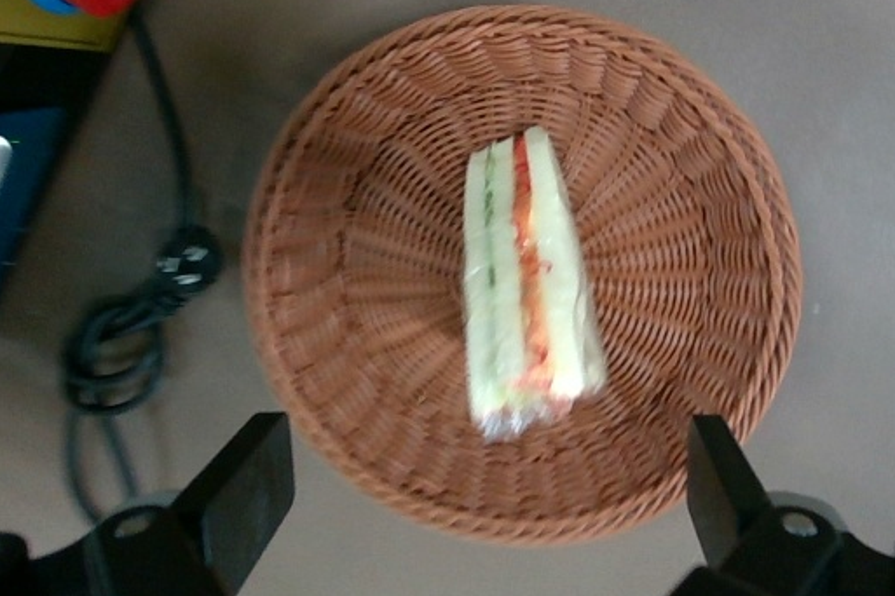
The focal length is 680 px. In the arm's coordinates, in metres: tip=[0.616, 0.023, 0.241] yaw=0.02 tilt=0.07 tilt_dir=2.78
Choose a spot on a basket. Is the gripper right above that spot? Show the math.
Basket: at (670, 173)
Spot straight below the gripper: (538, 279)
Error right in the picture ~ 0.068 m
Error up in the picture ~ 0.040 m
Picture right, in the arm's axes = (cos(yaw), sin(yaw)) = (cos(0.02), sin(0.02)) = (1.000, 0.020)
Picture up, in the arm's axes = (-sin(yaw), cos(yaw)) = (-0.020, 1.000)
Move = error right * picture right + error up * picture up = 0.068 * (1.000, 0.020) + 0.040 * (-0.020, 1.000) = (0.067, 0.041) m
Goal = tip + move = (0.616, 0.023) + (0.067, 0.041) = (0.683, 0.064) m
Distance to move = sqrt(0.067**2 + 0.041**2) = 0.079 m
Lined up (within 0.02 m)? 0.079 >= 0.02, so no
